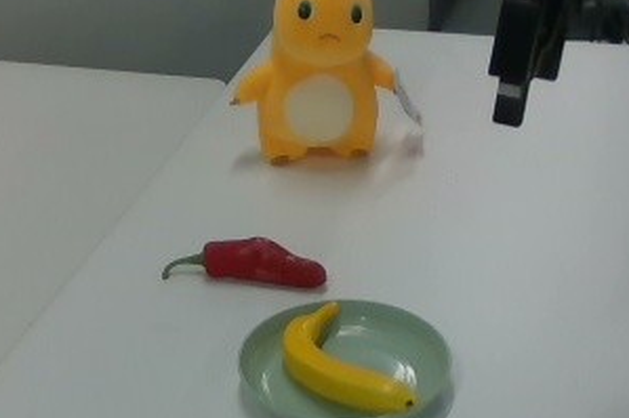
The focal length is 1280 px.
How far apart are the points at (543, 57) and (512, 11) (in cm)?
13.5
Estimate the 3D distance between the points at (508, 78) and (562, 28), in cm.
11.5
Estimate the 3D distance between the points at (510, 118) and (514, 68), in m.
0.048
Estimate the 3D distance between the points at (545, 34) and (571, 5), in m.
0.053
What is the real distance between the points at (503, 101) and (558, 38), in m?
0.101
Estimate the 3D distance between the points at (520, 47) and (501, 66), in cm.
2.0
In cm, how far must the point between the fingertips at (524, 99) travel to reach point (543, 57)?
4.7
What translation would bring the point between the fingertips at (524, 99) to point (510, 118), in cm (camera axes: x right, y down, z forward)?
-2.2, 2.4, -4.6
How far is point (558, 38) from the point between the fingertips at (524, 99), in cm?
5.7
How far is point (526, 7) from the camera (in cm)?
88.6
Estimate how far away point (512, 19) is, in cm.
89.4
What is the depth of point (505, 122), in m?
0.960
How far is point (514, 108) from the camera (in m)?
0.943
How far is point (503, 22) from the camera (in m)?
0.898
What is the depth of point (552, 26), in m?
0.922
